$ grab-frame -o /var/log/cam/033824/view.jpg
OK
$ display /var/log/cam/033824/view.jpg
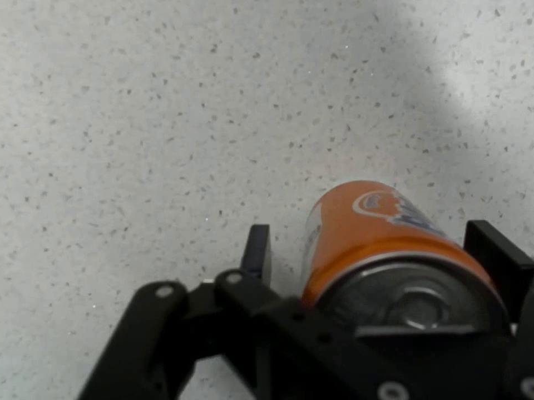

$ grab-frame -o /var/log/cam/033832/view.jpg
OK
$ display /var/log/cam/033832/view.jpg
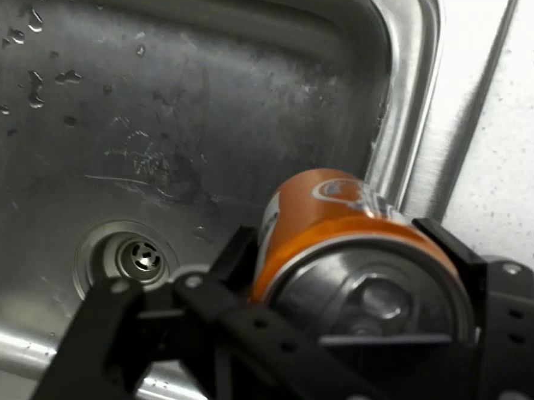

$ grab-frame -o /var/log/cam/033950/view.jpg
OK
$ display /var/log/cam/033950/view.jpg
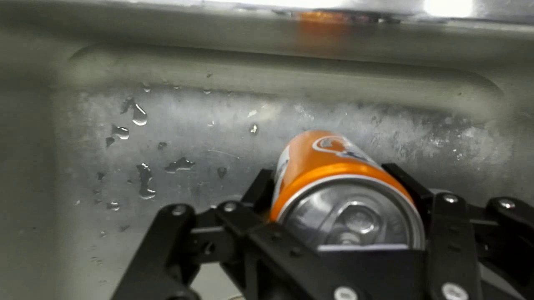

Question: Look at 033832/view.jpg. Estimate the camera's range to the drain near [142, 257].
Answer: 46.6 centimeters

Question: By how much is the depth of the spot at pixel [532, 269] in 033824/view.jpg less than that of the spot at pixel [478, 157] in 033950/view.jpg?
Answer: 12.9 centimeters

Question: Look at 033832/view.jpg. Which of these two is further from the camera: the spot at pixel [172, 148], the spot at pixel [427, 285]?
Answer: the spot at pixel [172, 148]

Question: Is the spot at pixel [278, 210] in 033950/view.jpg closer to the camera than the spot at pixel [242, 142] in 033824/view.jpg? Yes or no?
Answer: yes

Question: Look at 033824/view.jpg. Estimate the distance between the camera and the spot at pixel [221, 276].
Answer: 11.8 centimeters

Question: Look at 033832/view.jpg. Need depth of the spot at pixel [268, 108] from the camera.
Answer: 38.5 centimeters

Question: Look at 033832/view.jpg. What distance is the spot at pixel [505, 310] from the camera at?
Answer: 9.6 centimeters

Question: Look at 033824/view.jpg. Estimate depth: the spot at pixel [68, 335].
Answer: 23.3 centimeters

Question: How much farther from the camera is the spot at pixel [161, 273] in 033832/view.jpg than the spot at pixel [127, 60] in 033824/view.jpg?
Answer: 25.8 centimeters

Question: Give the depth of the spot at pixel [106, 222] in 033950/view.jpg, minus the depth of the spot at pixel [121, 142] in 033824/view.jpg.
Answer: 7.4 centimeters

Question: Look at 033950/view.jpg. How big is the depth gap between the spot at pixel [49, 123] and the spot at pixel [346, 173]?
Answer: 12.4 centimeters

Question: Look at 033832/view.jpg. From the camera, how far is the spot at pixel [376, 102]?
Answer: 26.6 centimeters

